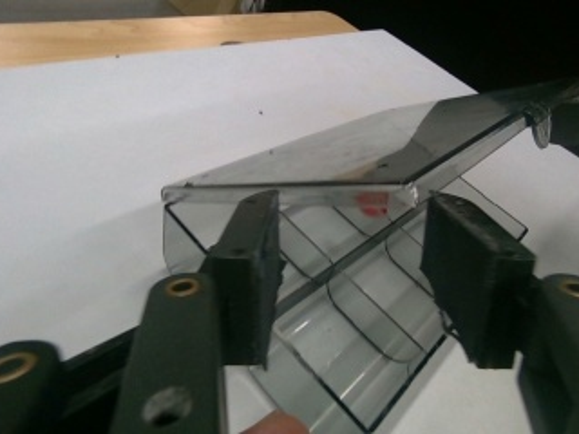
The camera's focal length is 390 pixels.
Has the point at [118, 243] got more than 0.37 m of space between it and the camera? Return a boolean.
false
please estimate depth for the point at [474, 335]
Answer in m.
~0.074 m
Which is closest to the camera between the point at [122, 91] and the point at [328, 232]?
the point at [328, 232]
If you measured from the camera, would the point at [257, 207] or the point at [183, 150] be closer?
the point at [257, 207]
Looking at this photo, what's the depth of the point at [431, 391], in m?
~0.195 m
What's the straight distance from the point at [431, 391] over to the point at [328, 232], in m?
~0.107 m
